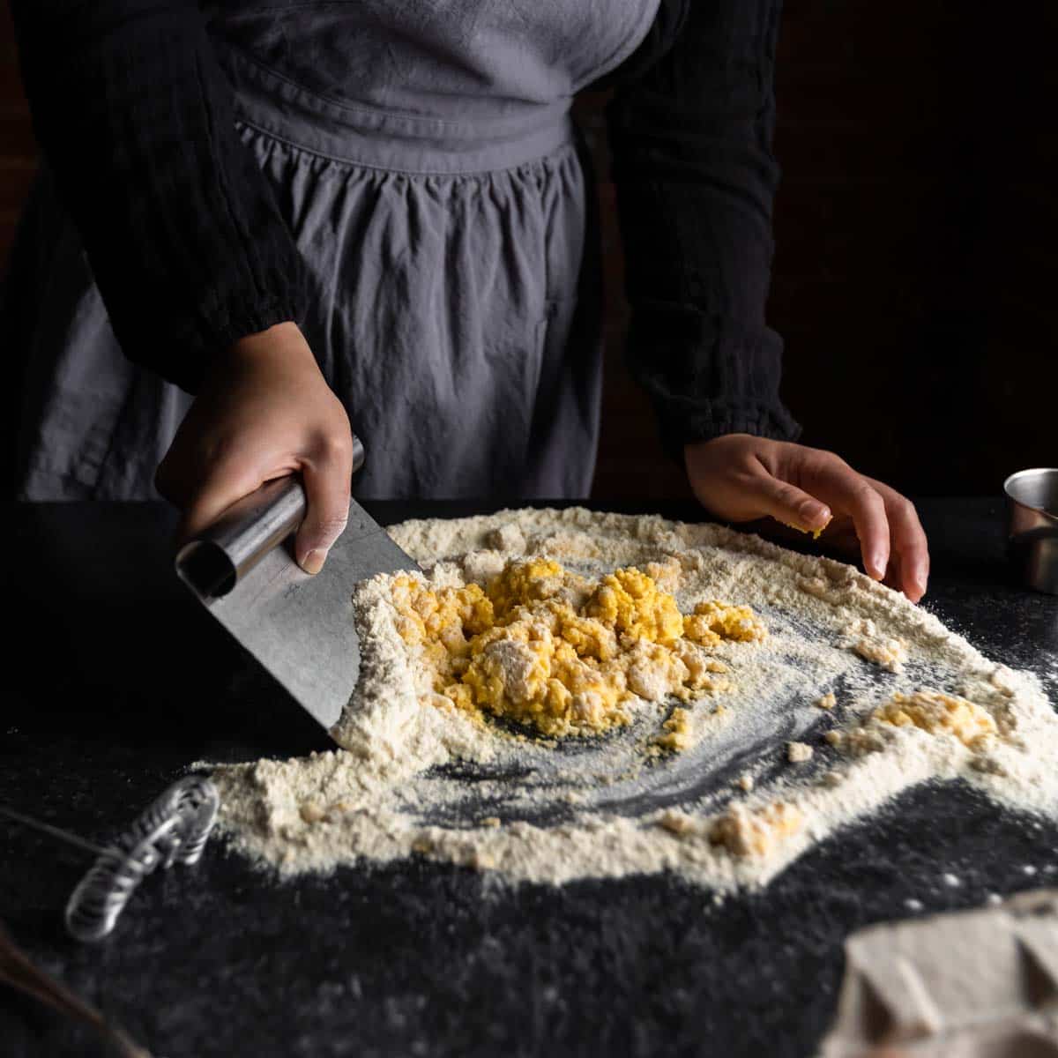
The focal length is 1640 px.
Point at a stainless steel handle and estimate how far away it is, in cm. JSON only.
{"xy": [245, 534], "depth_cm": 88.3}
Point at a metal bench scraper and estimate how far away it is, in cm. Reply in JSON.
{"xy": [287, 593], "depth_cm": 95.5}
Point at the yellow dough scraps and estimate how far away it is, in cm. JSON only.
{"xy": [568, 644], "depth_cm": 98.4}
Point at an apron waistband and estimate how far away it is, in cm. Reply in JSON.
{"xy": [388, 128], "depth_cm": 118.9}
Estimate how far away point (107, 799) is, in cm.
89.0
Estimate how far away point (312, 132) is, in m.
1.187
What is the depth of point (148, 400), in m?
1.281
